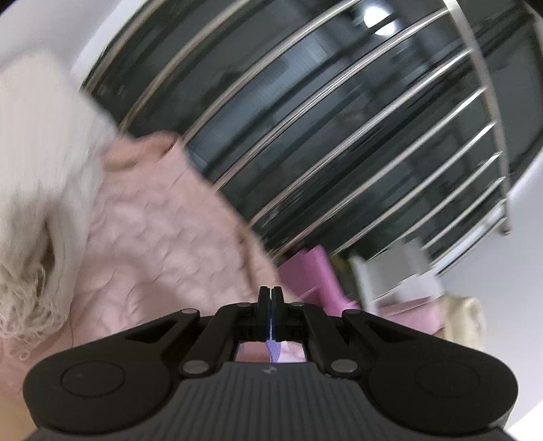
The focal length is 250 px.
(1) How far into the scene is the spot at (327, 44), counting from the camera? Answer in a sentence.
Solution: Relative to the camera, the spot at (327, 44) sits at a depth of 47.5 cm.
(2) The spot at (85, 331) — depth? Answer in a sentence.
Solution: The spot at (85, 331) lies at roughly 19.6 cm from the camera.
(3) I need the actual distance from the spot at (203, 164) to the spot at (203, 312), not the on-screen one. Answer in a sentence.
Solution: The direct distance between the spot at (203, 164) and the spot at (203, 312) works out to 36.8 cm.
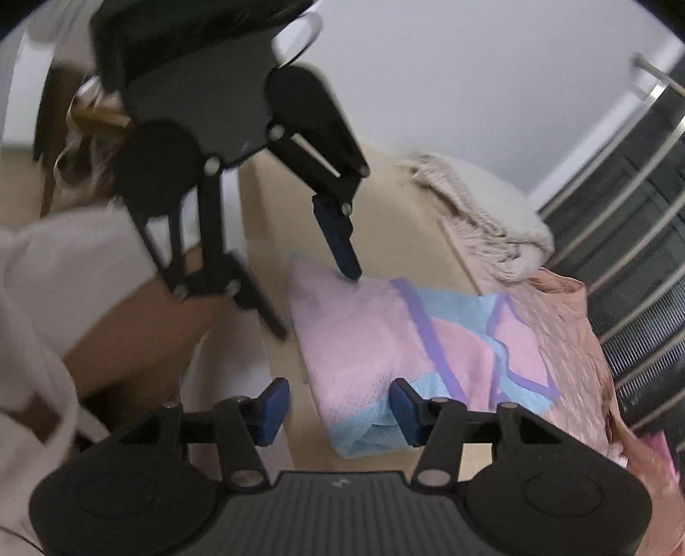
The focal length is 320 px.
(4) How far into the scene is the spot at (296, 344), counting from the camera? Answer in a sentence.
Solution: Relative to the camera, the spot at (296, 344) sits at a depth of 18.9 cm.
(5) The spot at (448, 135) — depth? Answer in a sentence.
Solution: The spot at (448, 135) lies at roughly 63.7 cm from the camera.
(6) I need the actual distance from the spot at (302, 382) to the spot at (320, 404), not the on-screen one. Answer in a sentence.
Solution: The direct distance between the spot at (302, 382) and the spot at (320, 404) works out to 1.6 cm.
